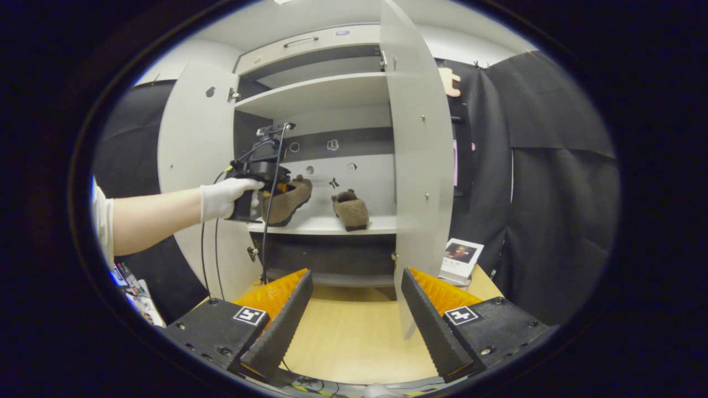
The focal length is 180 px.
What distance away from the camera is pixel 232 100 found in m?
0.349

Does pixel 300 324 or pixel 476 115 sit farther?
pixel 476 115

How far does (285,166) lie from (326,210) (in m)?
0.292

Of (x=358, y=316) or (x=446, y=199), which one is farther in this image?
(x=358, y=316)

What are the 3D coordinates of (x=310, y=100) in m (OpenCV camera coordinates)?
(-0.153, -0.391, 0.488)

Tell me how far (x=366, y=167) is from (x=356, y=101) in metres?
0.291

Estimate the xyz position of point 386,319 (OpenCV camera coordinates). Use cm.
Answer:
(9.5, 39.7, 41.7)

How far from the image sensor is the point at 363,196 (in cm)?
70.2

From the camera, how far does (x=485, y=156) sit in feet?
2.523

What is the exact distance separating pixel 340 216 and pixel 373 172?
311 millimetres

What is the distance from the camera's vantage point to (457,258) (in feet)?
1.985

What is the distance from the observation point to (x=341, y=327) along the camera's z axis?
0.395m

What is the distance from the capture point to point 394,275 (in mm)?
482

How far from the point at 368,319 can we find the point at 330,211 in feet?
1.403

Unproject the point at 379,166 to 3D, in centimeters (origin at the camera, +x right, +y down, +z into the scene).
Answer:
(9.2, -16.0, 66.5)

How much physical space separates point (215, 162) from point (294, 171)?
1.228 feet

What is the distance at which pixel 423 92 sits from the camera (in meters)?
0.160

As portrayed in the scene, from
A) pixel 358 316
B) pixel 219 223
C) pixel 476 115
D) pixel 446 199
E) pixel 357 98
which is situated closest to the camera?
pixel 446 199

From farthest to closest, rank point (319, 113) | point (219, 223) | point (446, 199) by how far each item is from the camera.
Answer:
point (319, 113), point (219, 223), point (446, 199)

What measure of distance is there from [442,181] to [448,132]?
5.4cm

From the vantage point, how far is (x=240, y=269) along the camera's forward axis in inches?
16.01

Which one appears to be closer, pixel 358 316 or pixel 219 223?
pixel 219 223

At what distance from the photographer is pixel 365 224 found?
432mm
